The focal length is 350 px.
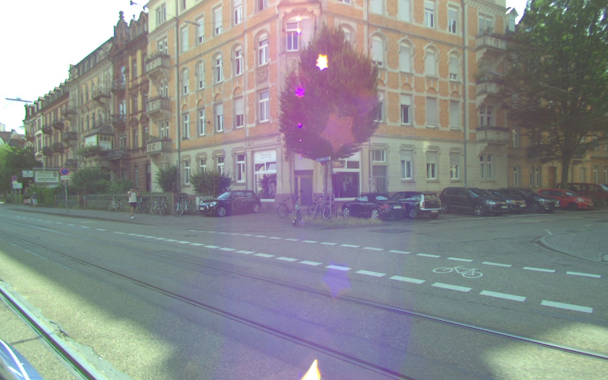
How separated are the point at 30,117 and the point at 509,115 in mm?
80447

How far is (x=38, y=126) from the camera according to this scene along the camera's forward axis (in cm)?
6343

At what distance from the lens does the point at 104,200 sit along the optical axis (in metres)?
28.5

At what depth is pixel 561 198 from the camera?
26.4 metres

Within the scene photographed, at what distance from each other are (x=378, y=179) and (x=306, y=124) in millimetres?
10777

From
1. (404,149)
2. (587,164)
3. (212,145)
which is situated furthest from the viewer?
(587,164)

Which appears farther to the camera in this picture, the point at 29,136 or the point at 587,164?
the point at 29,136

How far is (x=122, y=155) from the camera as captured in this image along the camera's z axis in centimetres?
3969

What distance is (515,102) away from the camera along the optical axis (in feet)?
106

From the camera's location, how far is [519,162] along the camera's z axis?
32.1m

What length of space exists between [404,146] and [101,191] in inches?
1007

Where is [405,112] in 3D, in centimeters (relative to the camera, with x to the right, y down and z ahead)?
(817, -604, 2844)

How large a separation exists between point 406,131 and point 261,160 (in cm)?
1088

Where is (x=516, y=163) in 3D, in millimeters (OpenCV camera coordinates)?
(19146, -2314, 32118)

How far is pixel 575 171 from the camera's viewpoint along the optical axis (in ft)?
120

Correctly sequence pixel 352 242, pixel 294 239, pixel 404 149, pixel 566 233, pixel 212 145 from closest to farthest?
1. pixel 352 242
2. pixel 294 239
3. pixel 566 233
4. pixel 404 149
5. pixel 212 145

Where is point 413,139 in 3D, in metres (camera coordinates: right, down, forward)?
(8.17, -3.67, 26.34)

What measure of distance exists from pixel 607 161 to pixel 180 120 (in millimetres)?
45608

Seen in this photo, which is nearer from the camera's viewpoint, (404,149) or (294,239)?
(294,239)

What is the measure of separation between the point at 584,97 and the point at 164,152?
32.7 m

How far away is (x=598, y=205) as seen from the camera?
87.2 feet

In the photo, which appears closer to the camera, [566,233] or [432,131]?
[566,233]

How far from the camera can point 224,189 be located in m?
23.5
